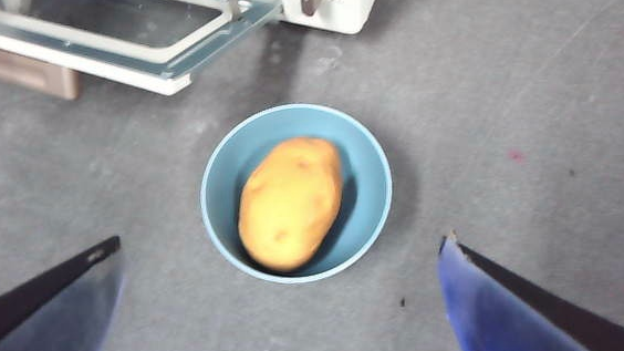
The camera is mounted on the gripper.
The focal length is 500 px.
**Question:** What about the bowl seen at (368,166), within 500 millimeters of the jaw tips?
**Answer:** yes

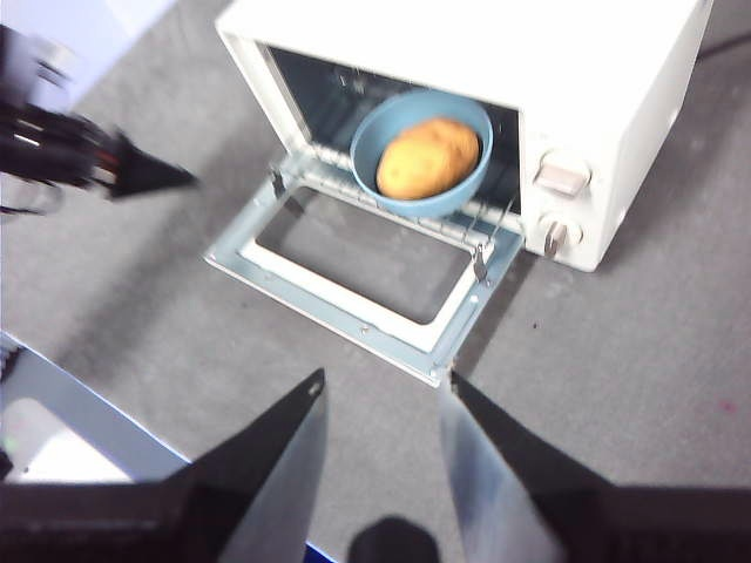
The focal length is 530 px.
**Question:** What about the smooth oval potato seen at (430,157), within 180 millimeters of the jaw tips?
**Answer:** no

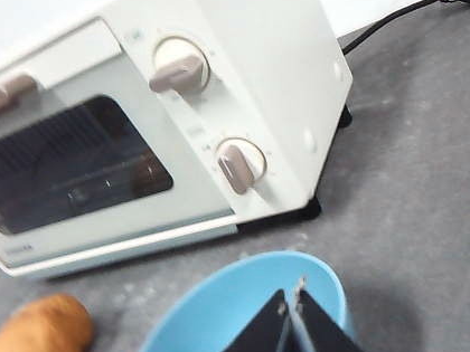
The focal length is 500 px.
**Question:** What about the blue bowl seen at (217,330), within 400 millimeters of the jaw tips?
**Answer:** yes

